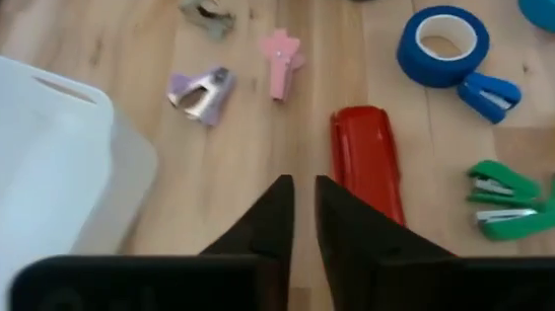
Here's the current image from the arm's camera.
Which way must the pink staple remover move to reach the long glossy red stapler, left or right?
right
The direction from the pink staple remover to the long glossy red stapler in the image: down or up?
down
